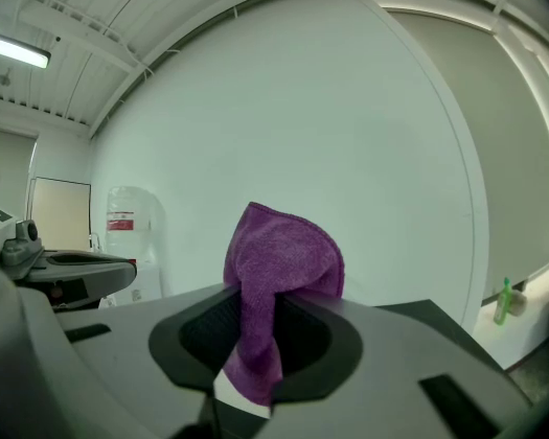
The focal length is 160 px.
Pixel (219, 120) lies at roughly 667 mm from the camera.
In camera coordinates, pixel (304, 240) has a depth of 101 mm.
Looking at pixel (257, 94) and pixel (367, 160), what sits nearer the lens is pixel (367, 160).
